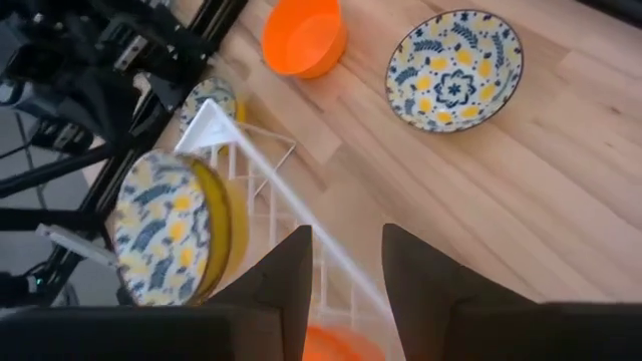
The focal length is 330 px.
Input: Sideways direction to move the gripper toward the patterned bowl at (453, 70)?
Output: Right.
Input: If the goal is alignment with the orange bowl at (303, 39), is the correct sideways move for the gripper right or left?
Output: Left.
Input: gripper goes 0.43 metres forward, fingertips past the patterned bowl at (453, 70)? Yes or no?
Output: Yes.
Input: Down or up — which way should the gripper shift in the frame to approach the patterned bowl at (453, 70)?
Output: Up.
